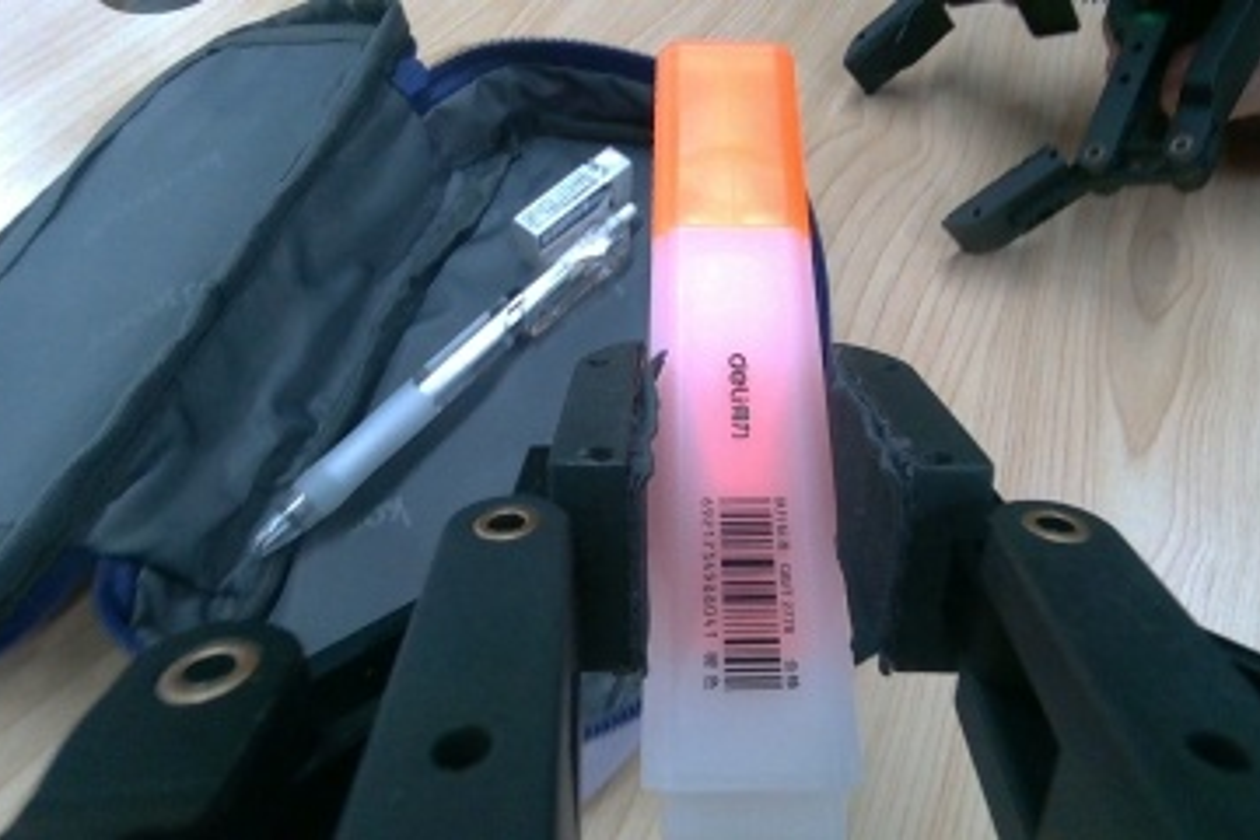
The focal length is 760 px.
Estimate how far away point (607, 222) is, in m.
0.240
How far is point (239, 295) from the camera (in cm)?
19.1
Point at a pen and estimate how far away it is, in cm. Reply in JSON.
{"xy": [516, 323], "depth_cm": 21.8}
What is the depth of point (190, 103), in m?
0.233
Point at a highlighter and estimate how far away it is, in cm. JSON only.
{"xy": [747, 687], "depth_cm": 8.9}
